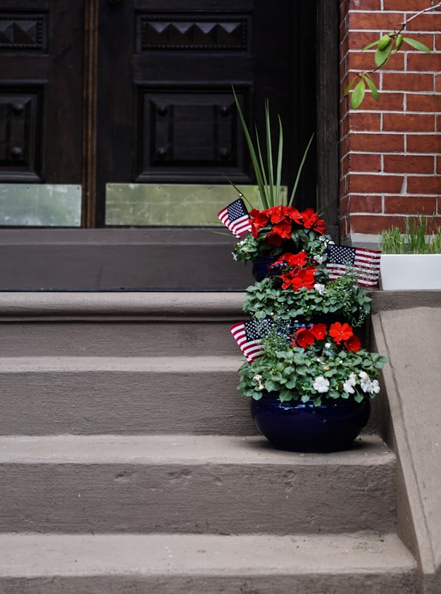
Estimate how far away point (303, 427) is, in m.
1.947
